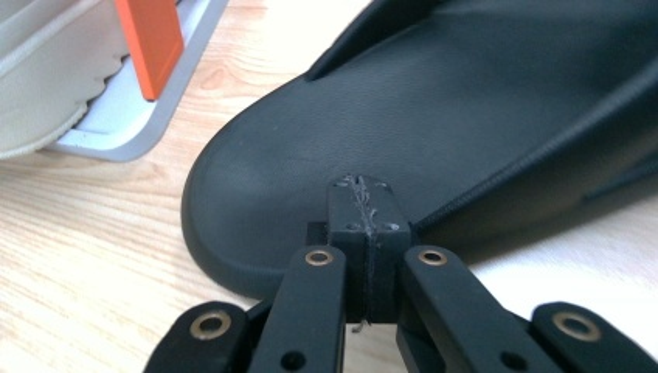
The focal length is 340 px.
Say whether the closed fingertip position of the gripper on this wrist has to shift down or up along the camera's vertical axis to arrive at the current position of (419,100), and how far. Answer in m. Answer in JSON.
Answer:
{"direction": "up", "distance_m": 0.042}

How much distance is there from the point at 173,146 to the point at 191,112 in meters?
0.022

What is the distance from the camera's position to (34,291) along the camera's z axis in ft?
0.517

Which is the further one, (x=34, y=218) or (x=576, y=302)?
(x=34, y=218)

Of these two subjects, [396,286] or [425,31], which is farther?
[425,31]

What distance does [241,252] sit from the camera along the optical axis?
0.402 feet

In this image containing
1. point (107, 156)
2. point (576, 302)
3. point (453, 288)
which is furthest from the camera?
point (107, 156)

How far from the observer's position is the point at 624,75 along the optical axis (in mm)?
108

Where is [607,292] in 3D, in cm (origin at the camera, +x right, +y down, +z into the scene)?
(9.3, 3.6, 11.1)

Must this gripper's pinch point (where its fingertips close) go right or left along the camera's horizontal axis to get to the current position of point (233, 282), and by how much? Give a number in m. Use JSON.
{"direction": "left", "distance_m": 0.043}

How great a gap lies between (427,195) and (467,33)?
0.283 feet

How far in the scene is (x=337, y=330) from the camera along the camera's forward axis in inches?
2.07

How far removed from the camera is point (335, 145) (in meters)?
0.142

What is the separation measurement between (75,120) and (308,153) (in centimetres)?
13.0

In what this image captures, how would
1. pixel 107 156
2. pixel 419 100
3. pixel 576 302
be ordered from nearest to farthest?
pixel 576 302
pixel 419 100
pixel 107 156

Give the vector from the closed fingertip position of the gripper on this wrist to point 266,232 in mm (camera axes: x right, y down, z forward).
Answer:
(-32, 11, 13)

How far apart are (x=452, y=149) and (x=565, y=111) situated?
1.50 inches

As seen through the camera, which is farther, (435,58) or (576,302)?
(435,58)

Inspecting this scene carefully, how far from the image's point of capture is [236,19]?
205mm

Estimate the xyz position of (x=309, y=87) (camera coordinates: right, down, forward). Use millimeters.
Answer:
(-9, -48, 163)

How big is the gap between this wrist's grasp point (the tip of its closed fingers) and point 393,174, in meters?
0.023

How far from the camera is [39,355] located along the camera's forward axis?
144mm

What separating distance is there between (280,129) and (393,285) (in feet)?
0.325

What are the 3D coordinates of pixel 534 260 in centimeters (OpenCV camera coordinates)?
(7.4, 2.6, 12.0)

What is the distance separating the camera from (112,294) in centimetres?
14.9

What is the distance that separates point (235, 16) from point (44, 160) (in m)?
0.139

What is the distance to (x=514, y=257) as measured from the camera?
0.119 metres
